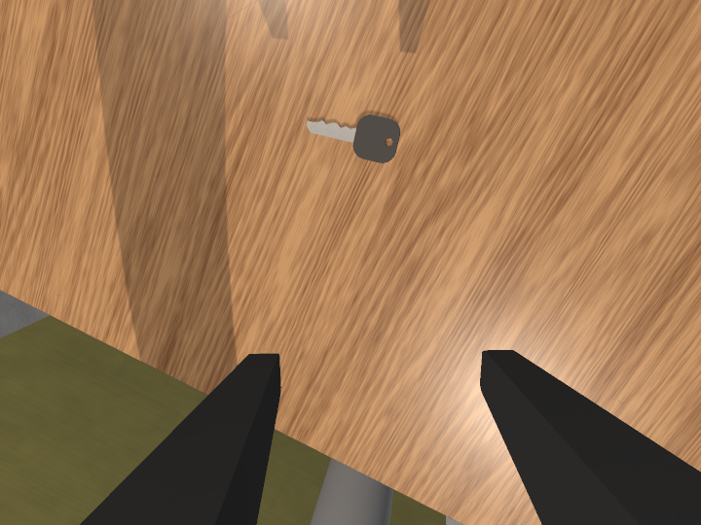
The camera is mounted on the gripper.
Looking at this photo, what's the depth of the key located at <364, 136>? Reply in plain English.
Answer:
Roughly 252 millimeters from the viewpoint.
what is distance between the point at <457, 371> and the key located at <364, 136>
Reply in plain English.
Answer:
Straight line: 147 millimeters.
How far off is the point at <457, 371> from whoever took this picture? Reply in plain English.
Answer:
281 millimeters from the camera.
